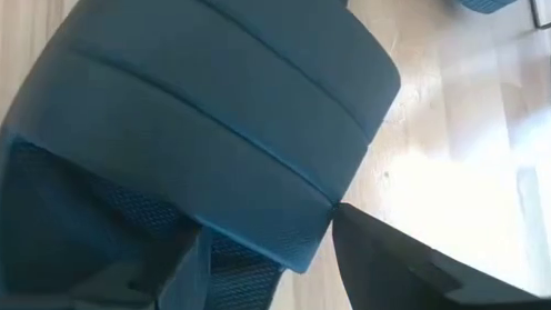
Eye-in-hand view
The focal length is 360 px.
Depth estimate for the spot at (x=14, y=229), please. 8.3 cm
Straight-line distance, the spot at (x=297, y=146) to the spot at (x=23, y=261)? 7.6 cm
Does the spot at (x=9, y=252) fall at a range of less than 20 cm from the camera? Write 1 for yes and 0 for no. 1
